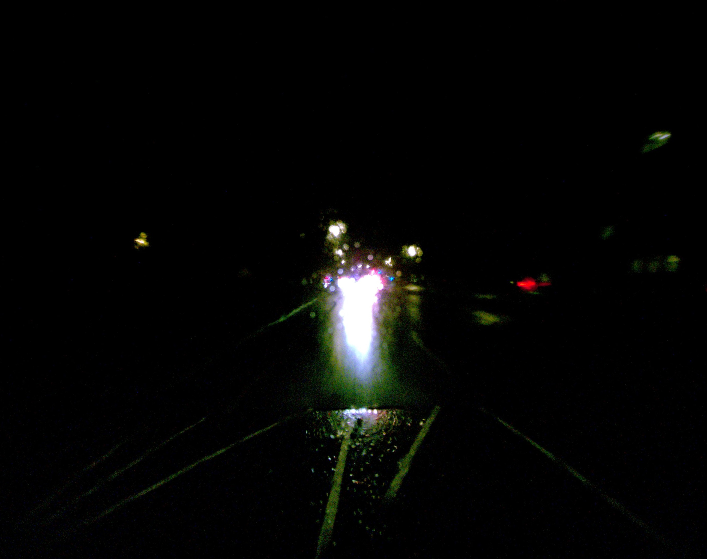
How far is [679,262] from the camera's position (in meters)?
21.4

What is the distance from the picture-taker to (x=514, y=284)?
59.7 ft

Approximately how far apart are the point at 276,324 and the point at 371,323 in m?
3.62

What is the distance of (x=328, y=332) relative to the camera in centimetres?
808

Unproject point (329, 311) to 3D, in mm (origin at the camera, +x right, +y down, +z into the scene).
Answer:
(-1383, 1613, 13527)

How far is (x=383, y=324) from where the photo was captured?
9.28 m

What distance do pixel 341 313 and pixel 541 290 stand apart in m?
13.2

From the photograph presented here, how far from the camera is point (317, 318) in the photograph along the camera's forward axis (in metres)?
11.2

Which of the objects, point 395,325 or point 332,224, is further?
point 332,224

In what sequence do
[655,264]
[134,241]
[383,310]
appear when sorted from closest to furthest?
[383,310] → [134,241] → [655,264]

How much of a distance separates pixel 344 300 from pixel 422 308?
305 inches

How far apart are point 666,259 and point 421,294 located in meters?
22.9

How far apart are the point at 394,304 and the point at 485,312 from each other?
5.84 metres

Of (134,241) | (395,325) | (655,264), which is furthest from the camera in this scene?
(655,264)

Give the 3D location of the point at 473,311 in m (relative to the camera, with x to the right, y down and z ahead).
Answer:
(5.59, 1.36, 11.71)

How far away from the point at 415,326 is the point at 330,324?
3146 mm

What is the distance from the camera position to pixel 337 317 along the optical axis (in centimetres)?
1146

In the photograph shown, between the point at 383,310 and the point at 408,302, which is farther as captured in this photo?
the point at 408,302

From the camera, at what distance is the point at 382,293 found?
2675 cm

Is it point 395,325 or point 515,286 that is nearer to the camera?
point 395,325

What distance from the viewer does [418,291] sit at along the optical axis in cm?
2516

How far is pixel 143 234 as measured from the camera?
53.2 feet

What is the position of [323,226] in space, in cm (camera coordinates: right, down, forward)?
(-244, -434, 1935)
